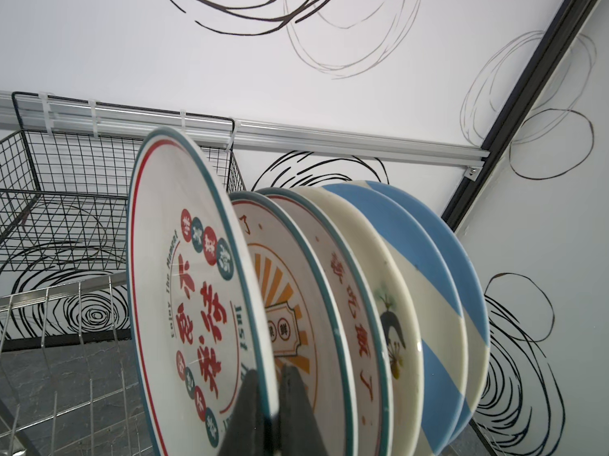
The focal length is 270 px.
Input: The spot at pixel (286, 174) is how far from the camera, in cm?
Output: 50.0 centimeters
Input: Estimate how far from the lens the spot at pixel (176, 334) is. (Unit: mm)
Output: 179 millimeters
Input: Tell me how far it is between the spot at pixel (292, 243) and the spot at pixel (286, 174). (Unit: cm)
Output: 37.6 centimeters
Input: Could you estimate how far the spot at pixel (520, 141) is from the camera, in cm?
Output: 58.0 centimeters
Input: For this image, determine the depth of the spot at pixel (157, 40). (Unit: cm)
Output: 32.5 centimeters
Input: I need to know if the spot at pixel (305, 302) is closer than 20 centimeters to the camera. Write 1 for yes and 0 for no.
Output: 1
